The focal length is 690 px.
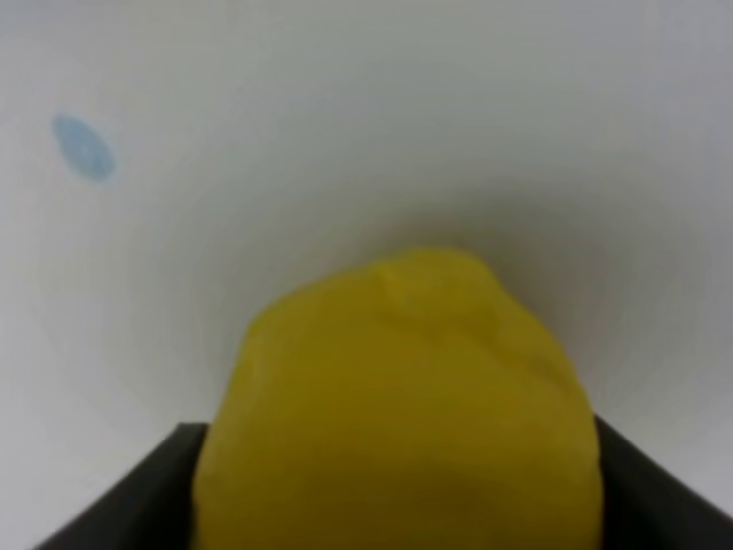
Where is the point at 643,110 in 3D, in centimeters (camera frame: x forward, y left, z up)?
(11.6, -4.6, 2.8)

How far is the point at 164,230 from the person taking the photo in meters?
0.127

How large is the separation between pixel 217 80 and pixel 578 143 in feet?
0.205

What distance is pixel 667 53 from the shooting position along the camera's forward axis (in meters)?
0.113

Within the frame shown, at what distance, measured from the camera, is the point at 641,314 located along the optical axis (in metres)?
0.129

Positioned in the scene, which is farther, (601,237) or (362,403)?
(601,237)

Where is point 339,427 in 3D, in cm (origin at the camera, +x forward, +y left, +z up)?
(8.2, 0.3, -1.8)

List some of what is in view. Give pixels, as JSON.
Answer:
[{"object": "lemon", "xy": [402, 400]}]

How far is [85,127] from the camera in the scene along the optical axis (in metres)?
0.121

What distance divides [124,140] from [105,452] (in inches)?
2.08

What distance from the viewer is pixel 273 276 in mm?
130

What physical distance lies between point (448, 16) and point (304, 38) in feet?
0.078

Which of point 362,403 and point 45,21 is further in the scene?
point 45,21

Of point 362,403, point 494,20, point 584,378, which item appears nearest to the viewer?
point 362,403

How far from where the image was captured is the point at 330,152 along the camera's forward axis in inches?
4.76

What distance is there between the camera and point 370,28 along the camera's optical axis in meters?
0.113

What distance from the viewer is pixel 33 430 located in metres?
0.144
